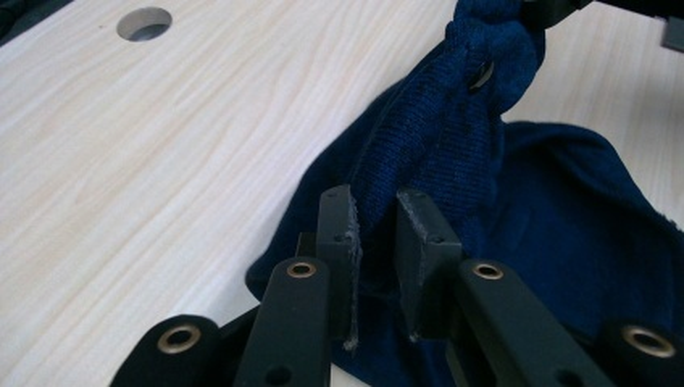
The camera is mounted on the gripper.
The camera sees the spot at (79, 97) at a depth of 28cm.
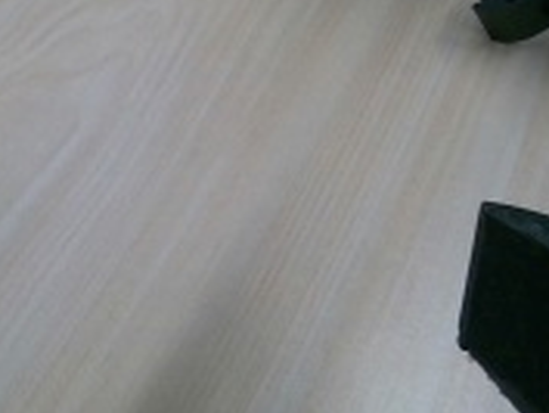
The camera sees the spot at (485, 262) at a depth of 10cm.
